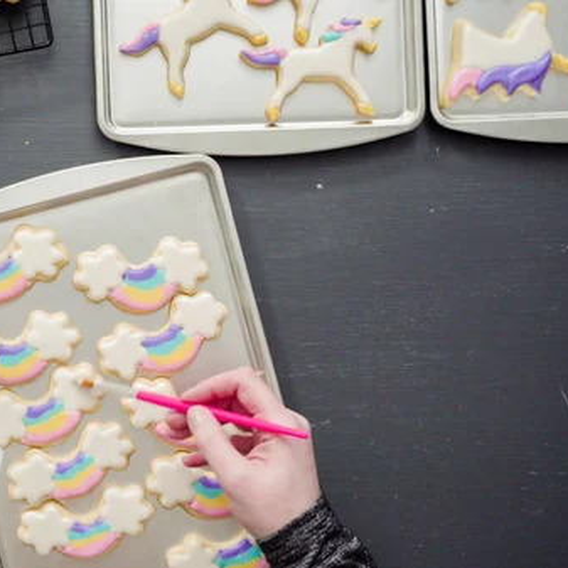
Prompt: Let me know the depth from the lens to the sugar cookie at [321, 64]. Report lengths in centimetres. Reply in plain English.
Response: Estimated at 101.5 centimeters.

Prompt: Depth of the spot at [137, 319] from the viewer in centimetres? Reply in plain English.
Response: About 101.4 centimeters.

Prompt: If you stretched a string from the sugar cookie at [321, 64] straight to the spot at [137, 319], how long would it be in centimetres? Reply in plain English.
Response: Just about 23.9 centimeters.

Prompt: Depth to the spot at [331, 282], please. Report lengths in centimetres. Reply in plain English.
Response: The spot at [331, 282] sits about 103.0 centimeters away.

